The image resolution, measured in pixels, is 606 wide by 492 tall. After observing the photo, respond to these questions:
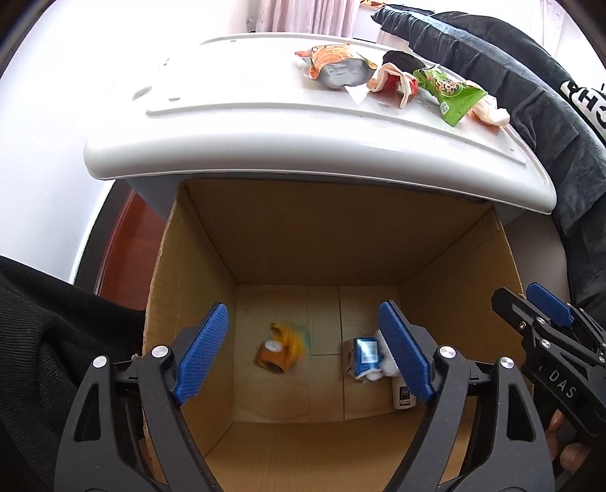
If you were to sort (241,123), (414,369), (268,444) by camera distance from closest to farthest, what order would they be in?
1. (414,369)
2. (241,123)
3. (268,444)

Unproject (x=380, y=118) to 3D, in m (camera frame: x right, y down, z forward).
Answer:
(0.071, -0.120, 0.185)

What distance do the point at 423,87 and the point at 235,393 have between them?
0.575 m

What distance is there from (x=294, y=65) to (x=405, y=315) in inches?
19.14

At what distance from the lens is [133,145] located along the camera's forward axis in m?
0.138

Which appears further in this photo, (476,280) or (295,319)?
(295,319)

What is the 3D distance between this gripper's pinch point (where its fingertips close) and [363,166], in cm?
10.6

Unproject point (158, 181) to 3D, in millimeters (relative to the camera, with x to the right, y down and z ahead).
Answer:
(-142, -64, 189)

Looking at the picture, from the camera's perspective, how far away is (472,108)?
227mm

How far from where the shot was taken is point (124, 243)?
1.571 ft

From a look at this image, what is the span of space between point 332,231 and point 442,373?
21.9 cm

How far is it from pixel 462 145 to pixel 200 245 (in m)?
0.309

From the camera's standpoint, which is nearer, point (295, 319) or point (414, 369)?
point (414, 369)

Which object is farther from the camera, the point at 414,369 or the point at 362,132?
the point at 362,132

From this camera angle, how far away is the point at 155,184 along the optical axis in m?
0.194

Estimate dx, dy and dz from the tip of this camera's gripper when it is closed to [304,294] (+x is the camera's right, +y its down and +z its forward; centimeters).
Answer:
(0.0, 5.8, 32.2)

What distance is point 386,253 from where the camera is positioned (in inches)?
12.97

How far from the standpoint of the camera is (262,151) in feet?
0.488

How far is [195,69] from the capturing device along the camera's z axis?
229mm

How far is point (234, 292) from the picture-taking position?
421mm

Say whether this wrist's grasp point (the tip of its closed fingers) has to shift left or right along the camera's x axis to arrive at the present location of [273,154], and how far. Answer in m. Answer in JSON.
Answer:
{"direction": "left", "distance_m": 0.021}

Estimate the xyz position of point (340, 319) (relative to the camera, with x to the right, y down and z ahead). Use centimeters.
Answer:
(6.9, 14.2, 43.6)

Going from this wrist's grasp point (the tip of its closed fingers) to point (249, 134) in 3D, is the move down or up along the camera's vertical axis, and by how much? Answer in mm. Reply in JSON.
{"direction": "up", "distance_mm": 113}

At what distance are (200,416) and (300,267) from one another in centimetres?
26.4

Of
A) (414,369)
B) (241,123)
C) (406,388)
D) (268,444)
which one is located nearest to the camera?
(414,369)

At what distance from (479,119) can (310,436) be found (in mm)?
562

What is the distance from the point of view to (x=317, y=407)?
35.8 cm
